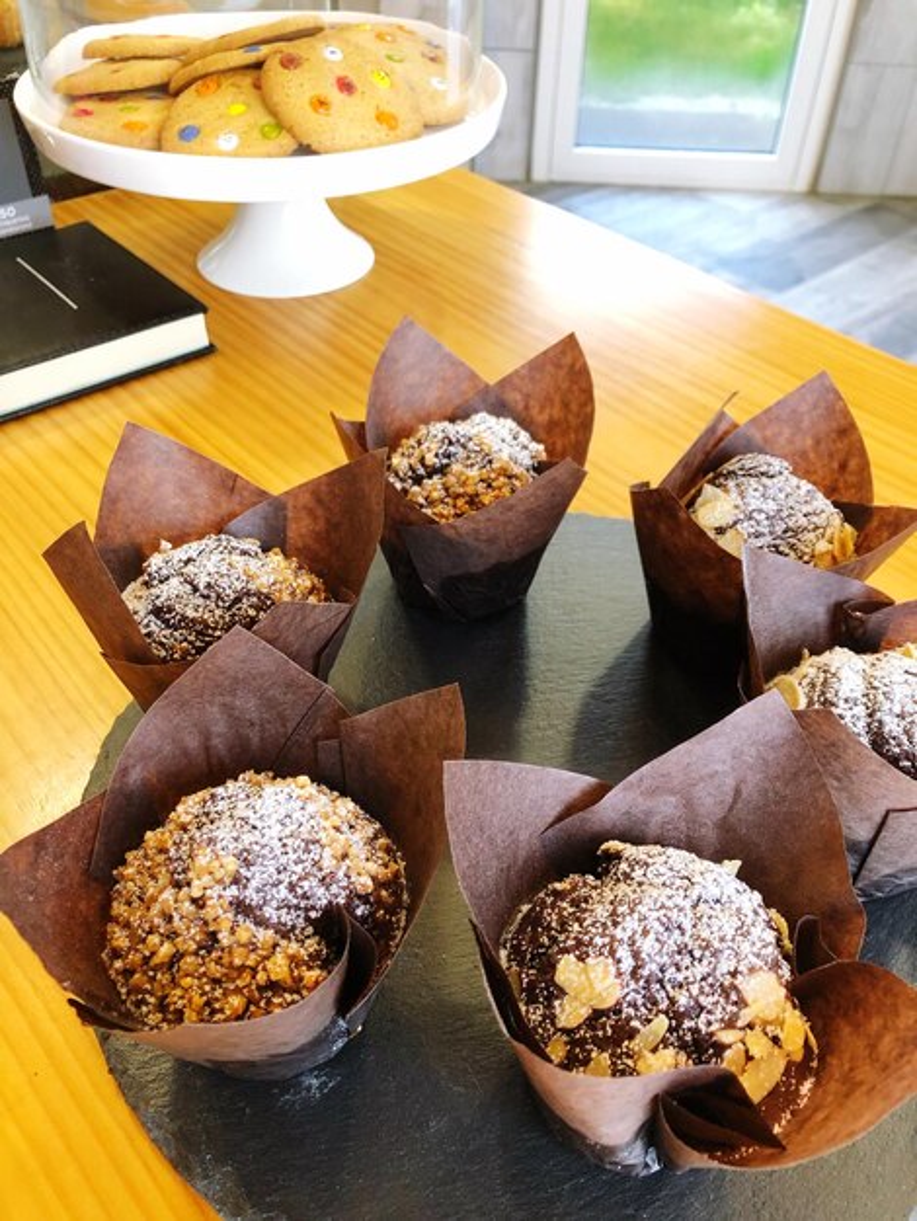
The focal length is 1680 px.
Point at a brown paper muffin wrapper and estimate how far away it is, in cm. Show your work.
Pixel: (201, 510)
Edges: (45, 556), (377, 537)
Span in the image = √((377 − 45)² + (556 − 537)²) = 333 px
Physical span ≈ 14.3 cm
Depth = focal length × physical span ÷ span in the image = 1680 × 14.3 ÷ 333 = 72.1 cm
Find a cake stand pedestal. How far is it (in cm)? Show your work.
Pixel: (285, 250)
Edges: (199, 254), (371, 248)
Span in the image = √((371 − 199)² + (254 − 248)²) = 172 px
Physical span ≈ 10.6 cm
Depth = focal length × physical span ÷ span in the image = 1680 × 10.6 ÷ 172 = 103.5 cm
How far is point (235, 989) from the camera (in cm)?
59.8
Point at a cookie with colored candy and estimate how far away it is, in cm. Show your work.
Pixel: (340, 96)
Edges: (262, 69), (422, 125)
Span in the image = √((422 − 262)² + (125 − 69)²) = 170 px
Physical span ≈ 9.5 cm
Depth = focal length × physical span ÷ span in the image = 1680 × 9.5 ÷ 170 = 93.9 cm
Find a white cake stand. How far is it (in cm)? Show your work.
Pixel: (260, 186)
Edges: (30, 131), (475, 155)
Span in the image = √((475 − 30)² + (155 − 131)²) = 446 px
Physical span ≈ 25.6 cm
Depth = focal length × physical span ÷ span in the image = 1680 × 25.6 ÷ 446 = 96.4 cm
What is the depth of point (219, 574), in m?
0.695
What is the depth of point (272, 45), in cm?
97.6
